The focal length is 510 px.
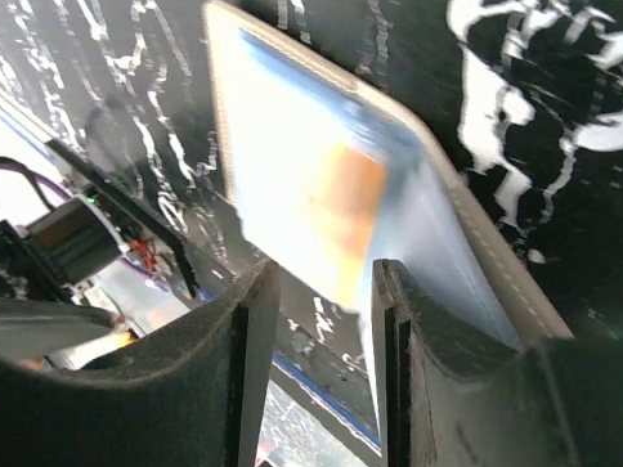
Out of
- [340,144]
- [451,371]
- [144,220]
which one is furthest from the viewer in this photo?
[144,220]

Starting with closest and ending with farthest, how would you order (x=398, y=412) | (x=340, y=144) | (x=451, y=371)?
(x=451, y=371), (x=398, y=412), (x=340, y=144)

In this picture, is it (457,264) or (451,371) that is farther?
(457,264)

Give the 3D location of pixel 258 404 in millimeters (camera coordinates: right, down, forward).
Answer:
(-12, 40, 121)

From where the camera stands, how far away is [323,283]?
21.1cm

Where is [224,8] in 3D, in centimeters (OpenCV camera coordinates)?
(-2.8, -7.2, 16.0)

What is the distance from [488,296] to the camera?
0.123 metres

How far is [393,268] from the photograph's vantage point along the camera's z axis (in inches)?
5.10

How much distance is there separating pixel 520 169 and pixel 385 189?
0.129 ft

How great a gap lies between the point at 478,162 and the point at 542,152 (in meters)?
0.018

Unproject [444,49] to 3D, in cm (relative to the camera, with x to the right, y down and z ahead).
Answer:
(3.1, -4.2, 11.3)

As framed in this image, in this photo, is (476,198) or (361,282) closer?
(476,198)

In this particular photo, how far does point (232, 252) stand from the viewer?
11.78 inches

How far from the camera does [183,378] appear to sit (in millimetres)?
65

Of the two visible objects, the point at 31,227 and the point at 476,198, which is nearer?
the point at 476,198

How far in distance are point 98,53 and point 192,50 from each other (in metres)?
0.097

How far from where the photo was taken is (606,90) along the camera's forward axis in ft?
0.300

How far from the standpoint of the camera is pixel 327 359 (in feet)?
0.978

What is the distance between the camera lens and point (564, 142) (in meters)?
0.105

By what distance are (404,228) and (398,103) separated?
0.035 m

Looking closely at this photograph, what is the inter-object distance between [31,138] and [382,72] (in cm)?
49.5

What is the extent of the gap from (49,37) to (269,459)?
0.597 m

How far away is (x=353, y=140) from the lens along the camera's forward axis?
14.3 cm
